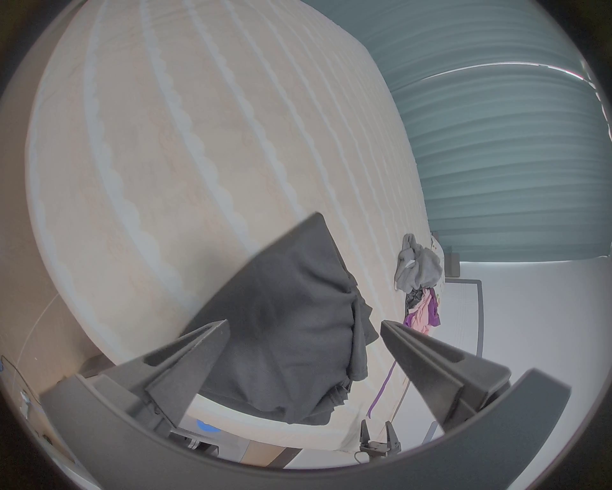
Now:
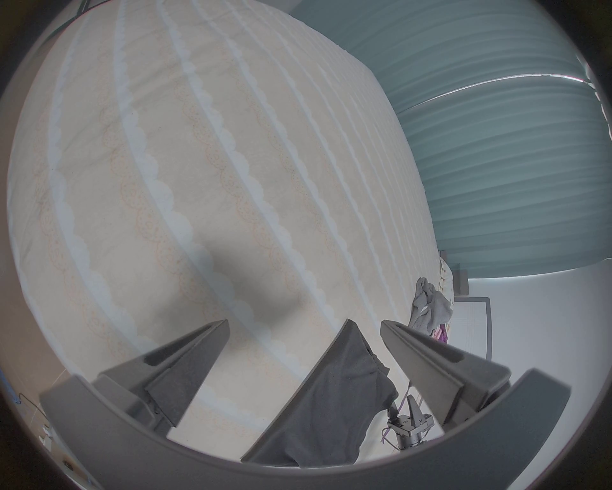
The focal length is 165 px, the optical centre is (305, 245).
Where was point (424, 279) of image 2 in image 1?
[411, 236]
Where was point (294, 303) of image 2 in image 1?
[248, 160]
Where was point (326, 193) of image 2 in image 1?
[295, 98]
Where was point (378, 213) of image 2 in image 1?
[355, 141]
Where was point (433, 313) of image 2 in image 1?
[421, 266]
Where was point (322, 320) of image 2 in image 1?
[280, 195]
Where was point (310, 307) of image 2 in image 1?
[267, 174]
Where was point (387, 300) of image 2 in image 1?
[366, 227]
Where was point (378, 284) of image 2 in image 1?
[354, 202]
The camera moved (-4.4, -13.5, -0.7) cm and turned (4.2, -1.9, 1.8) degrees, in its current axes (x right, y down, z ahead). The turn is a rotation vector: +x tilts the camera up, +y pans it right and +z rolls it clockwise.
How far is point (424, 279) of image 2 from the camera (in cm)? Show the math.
In image 1: (411, 236)
Lens distortion: too large to triangulate
Estimated depth: about 52.4 cm
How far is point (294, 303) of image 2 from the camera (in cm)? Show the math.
In image 1: (248, 160)
Lens distortion: too large to triangulate
Estimated depth: about 17.0 cm
